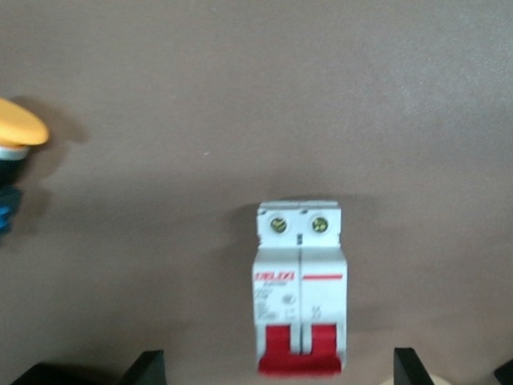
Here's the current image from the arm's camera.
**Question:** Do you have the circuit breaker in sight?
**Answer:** yes

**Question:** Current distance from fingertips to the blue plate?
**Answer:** I don't see any blue plate in this image.

